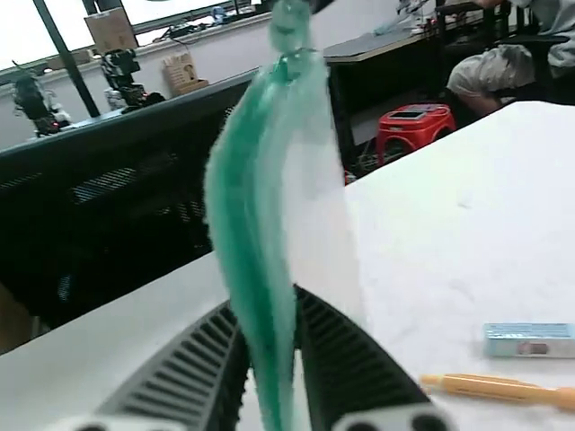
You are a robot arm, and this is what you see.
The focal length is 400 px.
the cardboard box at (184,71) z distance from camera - 214 cm
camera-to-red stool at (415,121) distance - 168 cm
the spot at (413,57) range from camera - 210 cm
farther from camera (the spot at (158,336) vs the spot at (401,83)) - The spot at (401,83)
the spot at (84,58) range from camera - 195 cm
